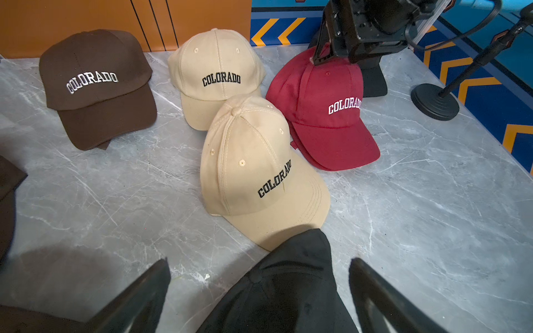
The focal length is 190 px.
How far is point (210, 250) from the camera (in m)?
0.285
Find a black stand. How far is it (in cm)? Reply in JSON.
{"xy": [434, 100], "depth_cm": 47.8}
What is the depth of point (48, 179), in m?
0.307
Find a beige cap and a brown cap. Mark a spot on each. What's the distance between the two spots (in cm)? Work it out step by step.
Beige cap: pixel (217, 70), depth ≈ 36.7 cm
Brown cap: pixel (95, 70), depth ≈ 32.3 cm
Gap in the image plane ≈ 20.3 cm
Depth gap = 36.7 - 32.3 = 4.4 cm
Distance = sqrt(gap in the image plane^2 + depth gap^2) = sqrt(20.3^2 + 4.4^2) = 20.8 cm
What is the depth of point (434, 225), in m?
0.341
